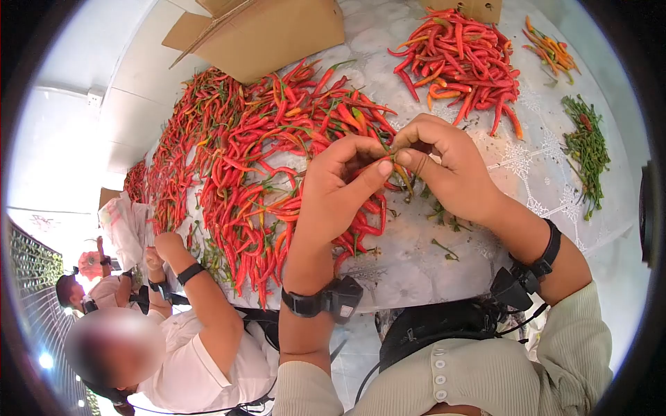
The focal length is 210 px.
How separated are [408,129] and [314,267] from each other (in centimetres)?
16.8

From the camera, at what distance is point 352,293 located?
22.5 cm

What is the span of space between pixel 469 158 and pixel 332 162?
0.123 metres

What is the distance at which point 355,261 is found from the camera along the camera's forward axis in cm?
29.1

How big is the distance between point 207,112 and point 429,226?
0.540 meters

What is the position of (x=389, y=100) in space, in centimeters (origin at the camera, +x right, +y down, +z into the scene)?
(8.6, -17.4, 28.4)

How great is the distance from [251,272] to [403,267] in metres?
0.262

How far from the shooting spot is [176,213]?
0.499 metres

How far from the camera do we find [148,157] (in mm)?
755

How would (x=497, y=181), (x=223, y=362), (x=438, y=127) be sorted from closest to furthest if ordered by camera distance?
(x=438, y=127) → (x=497, y=181) → (x=223, y=362)

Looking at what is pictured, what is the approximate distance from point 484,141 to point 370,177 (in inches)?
7.46

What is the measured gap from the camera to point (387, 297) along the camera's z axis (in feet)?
0.885

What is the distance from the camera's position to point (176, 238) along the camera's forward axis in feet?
1.421

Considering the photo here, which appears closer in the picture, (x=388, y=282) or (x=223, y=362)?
(x=388, y=282)

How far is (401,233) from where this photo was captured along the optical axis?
0.269m

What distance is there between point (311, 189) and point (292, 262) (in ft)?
0.281

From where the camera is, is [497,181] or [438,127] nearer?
[438,127]

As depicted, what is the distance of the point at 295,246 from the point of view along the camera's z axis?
0.222 m

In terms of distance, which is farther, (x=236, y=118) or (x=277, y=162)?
(x=236, y=118)

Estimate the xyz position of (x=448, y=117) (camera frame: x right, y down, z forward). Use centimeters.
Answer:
(16.4, -13.8, 24.7)

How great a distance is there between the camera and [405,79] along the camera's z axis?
0.263 metres

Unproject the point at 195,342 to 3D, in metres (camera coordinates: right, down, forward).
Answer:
(-0.290, 0.272, 0.320)

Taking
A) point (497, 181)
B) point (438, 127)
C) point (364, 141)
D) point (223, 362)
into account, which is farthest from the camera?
point (223, 362)
